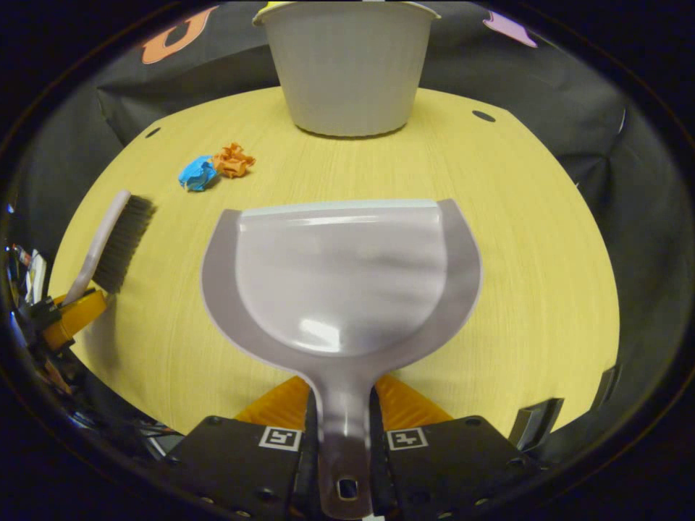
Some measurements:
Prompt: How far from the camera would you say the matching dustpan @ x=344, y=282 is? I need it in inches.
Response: Close to 7 in.

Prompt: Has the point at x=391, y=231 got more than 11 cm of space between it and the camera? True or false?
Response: true

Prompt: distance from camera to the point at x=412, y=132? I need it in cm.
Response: It's 30 cm away.

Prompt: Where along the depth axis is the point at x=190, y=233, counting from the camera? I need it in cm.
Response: Close to 23 cm.

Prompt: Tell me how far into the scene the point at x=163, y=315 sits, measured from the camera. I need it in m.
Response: Somewhere near 0.19 m.

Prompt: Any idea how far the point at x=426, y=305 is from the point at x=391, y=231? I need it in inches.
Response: 3 in or so.

